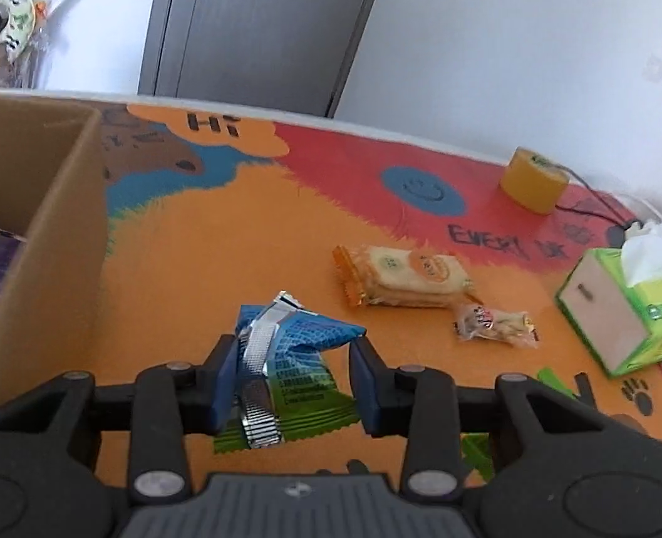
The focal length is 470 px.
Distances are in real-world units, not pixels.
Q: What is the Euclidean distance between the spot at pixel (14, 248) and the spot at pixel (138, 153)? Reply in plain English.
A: A straight line from the spot at pixel (14, 248) to the spot at pixel (138, 153) would be 18.6 cm long.
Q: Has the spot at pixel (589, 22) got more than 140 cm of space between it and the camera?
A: no
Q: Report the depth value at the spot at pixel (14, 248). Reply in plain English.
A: The range from the camera to the spot at pixel (14, 248) is 18.2 cm.
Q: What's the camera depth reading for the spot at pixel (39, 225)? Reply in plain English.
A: Along the camera's viewing axis, the spot at pixel (39, 225) is 12.1 cm out.
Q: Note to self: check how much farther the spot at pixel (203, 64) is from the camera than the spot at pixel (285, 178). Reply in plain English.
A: The depth of the spot at pixel (203, 64) exceeds that of the spot at pixel (285, 178) by 127.9 cm.
